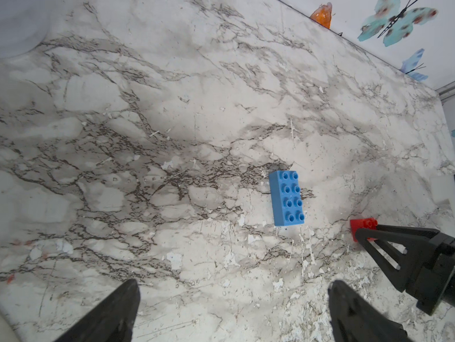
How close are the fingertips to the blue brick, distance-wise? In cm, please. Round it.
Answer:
The blue brick is 16cm away.
